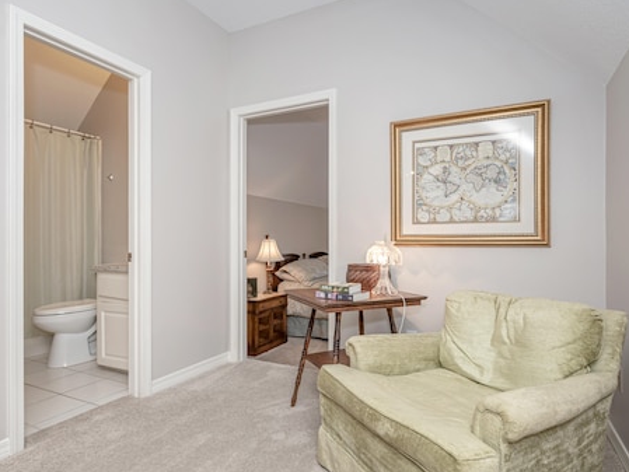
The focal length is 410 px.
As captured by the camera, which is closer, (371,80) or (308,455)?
(308,455)

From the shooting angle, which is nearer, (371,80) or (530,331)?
(530,331)

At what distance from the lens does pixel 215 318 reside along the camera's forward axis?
3.17 meters

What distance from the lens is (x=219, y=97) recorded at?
322 centimetres

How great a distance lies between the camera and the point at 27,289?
354cm

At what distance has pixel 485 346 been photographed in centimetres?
170

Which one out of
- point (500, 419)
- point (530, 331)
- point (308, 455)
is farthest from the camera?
point (308, 455)

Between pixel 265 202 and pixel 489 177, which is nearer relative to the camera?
pixel 489 177

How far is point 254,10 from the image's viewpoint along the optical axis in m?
3.02

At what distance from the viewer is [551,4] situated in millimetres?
1782

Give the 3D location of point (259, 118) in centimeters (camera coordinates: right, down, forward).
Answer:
(-42, -93, 328)

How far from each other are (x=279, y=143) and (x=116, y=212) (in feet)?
5.72

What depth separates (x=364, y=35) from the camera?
277 centimetres

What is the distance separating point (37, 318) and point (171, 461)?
6.49 feet

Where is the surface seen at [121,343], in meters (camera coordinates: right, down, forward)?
(-1.36, 0.76, 2.98)

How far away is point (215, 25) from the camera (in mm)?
3190

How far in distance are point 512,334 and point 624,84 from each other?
1222 mm

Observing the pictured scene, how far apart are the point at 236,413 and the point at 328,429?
2.61ft

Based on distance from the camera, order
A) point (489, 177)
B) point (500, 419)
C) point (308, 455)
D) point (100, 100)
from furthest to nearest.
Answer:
point (100, 100) > point (489, 177) > point (308, 455) > point (500, 419)

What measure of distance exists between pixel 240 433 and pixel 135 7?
2.55 m

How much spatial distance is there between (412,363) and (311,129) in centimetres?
313

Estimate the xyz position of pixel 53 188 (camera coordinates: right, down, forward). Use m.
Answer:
(-2.29, -0.42, 3.75)

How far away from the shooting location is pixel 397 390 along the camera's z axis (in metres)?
1.57
